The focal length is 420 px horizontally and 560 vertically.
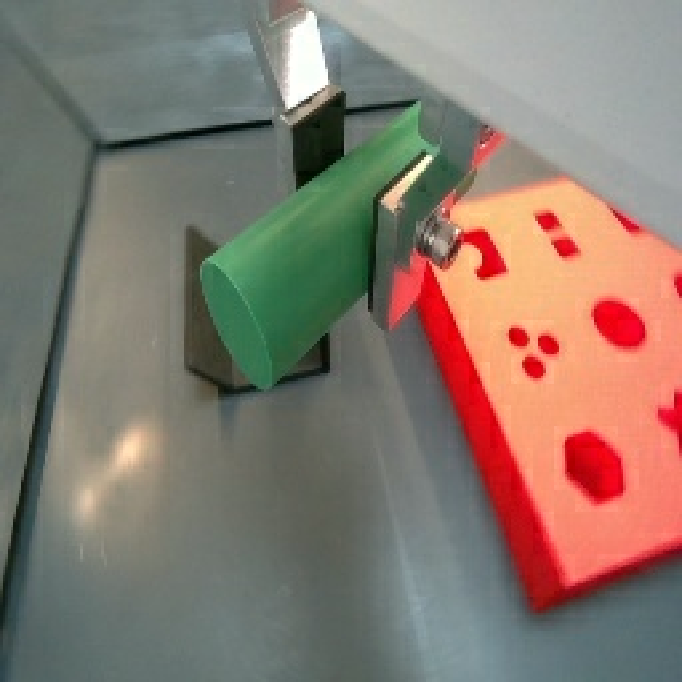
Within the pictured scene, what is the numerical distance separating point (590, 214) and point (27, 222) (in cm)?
49.8

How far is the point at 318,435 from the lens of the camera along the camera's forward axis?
31.0cm

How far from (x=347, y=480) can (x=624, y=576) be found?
0.17 meters

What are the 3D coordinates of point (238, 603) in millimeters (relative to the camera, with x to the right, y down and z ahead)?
(-59, 122, 256)

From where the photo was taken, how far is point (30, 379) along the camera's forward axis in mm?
318

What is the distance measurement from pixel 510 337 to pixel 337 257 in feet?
0.66

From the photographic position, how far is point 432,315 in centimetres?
33.2

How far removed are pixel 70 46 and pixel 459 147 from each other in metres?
0.54

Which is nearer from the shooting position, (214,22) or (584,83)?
(584,83)

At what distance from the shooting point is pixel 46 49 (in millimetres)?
469

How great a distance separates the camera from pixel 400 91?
1.705 feet

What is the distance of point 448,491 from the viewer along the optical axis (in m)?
0.29

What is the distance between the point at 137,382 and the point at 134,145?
267mm

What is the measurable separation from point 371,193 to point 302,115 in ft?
0.10

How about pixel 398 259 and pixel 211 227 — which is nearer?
pixel 398 259

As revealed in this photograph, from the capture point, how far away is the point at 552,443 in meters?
0.25

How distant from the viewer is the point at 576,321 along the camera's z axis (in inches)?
11.57

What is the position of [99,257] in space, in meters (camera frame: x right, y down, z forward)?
(-0.228, -0.061, 0.403)

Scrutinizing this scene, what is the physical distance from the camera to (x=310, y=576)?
263 millimetres

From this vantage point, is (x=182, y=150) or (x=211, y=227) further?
(x=182, y=150)

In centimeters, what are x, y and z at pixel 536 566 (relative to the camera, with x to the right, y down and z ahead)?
(11.8, 9.8, 23.9)

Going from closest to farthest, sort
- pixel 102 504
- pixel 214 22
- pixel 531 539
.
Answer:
pixel 531 539 → pixel 102 504 → pixel 214 22

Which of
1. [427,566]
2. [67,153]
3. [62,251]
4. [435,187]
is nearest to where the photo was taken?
[435,187]
